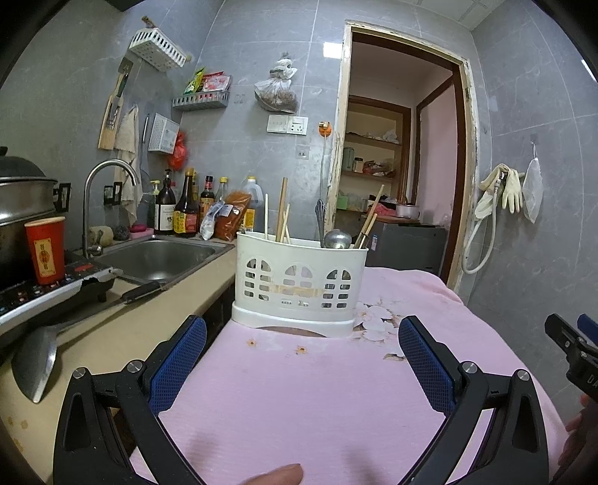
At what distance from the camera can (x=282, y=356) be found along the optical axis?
25.5 centimetres

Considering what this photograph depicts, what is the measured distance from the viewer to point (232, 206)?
842mm

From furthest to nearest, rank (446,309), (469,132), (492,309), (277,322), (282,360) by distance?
1. (469,132)
2. (492,309)
3. (446,309)
4. (277,322)
5. (282,360)

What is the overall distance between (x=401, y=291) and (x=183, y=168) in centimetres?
102.4

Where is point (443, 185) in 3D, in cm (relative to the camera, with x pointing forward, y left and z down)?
(139.4, -105.1, -48.6)

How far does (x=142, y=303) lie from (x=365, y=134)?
2.358 metres

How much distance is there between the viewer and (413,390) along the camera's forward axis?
20.1 cm

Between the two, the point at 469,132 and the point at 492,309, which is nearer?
the point at 492,309

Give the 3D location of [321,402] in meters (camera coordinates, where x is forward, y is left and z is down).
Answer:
(0.187, -0.021, 0.147)

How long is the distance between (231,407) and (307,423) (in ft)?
0.229

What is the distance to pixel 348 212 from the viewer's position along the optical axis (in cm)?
218.6

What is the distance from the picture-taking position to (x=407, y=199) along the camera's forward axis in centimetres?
202.4

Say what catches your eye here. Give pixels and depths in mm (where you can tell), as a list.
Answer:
- counter (112, 336): 202 mm
- pink cloth-covered table (318, 392): 201 mm
- steel sink (157, 257): 719 mm
- metal spatula (37, 358)
- red cup (45, 250)
- metal spoon (337, 239): 350 mm

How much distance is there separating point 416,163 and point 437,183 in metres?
0.475

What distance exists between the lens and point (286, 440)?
0.139 meters

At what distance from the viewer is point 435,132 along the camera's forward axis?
1.466 meters

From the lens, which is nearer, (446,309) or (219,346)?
(219,346)

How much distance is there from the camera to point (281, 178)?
93.0 cm
